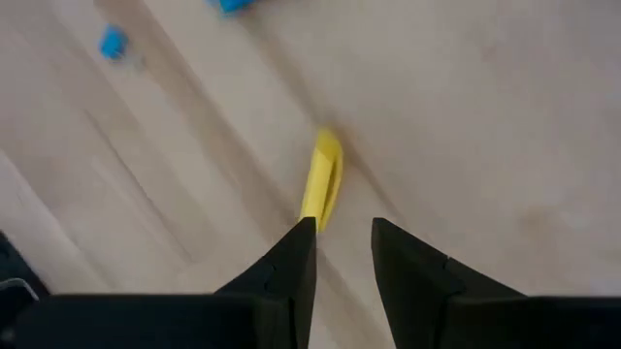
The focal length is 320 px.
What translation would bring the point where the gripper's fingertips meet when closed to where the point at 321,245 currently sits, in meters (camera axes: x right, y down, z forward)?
(-0.005, 0.021, 0.072)

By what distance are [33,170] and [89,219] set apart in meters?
0.050

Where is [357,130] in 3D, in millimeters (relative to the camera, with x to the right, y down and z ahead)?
(24, -25, 166)

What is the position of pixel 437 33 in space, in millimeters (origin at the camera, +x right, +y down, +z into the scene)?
(61, -70, 152)

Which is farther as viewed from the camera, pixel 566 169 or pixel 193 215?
pixel 193 215

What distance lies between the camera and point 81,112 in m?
0.191

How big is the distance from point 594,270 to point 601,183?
0.046 meters

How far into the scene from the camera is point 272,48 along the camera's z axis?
0.543ft

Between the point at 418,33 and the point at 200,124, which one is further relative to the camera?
the point at 200,124

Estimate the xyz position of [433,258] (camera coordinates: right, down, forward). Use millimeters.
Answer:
(28, 19, 73)

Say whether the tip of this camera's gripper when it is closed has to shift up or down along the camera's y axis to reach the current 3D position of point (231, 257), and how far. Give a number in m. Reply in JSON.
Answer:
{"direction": "down", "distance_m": 0.031}

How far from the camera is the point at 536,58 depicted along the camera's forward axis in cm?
14.7

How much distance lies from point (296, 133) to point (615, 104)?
0.153m

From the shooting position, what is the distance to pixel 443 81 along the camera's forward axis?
0.155m

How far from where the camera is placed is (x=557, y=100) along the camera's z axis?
5.83 inches

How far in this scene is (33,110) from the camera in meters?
0.196

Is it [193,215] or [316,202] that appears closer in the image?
[316,202]

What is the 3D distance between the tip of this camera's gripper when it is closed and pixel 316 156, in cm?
6.0

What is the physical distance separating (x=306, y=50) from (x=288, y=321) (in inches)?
5.59

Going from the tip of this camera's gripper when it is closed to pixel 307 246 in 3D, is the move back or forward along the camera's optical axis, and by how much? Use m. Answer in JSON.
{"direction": "back", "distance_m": 0.029}

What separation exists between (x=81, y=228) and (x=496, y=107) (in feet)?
0.855

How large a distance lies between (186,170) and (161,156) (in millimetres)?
18

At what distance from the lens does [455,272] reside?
0.215ft

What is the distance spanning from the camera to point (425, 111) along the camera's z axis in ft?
0.522

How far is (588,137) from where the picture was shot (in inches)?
5.85
